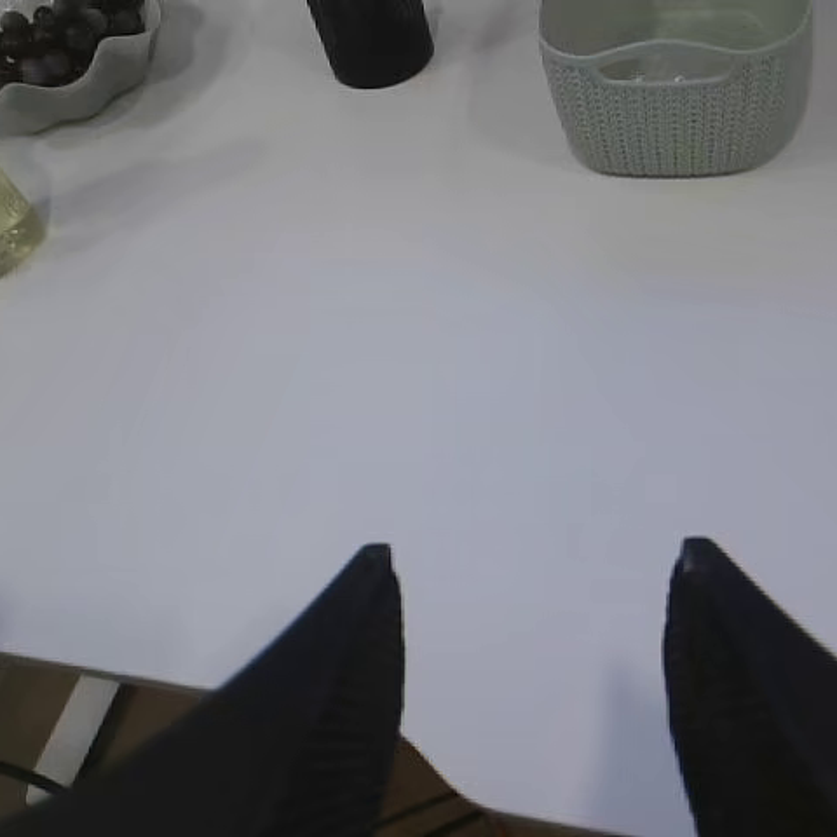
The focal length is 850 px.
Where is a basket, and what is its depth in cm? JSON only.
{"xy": [682, 79], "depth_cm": 45.1}
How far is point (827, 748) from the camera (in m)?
0.070
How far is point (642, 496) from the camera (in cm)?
39.5
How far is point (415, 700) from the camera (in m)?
0.354
